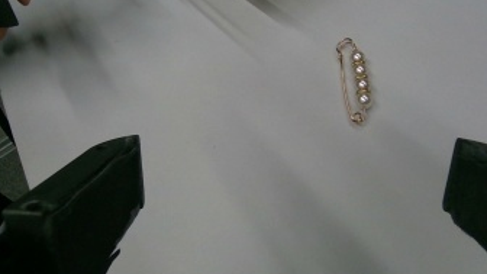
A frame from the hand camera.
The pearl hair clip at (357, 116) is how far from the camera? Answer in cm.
Somewhere near 21.8 cm.
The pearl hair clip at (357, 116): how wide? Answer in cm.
1.9 cm, roughly.
